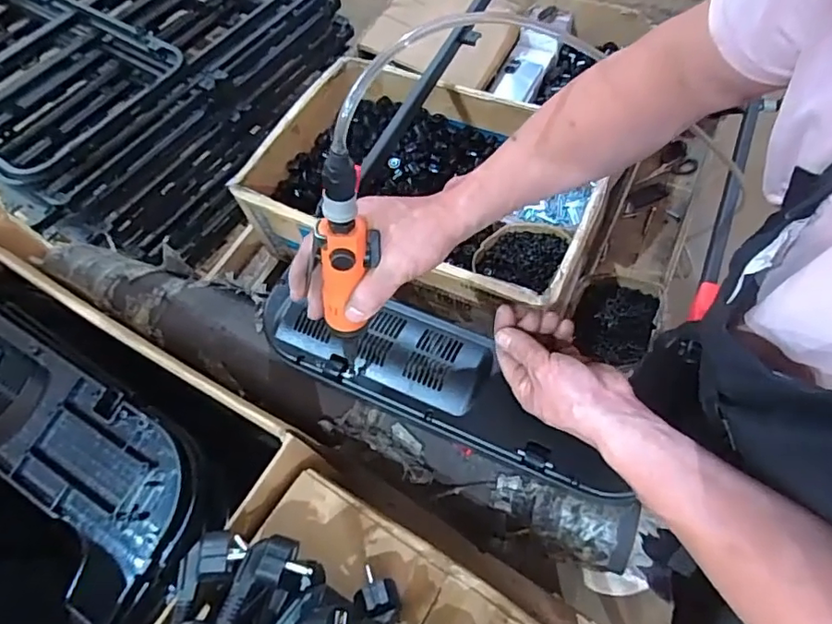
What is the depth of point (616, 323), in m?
0.808
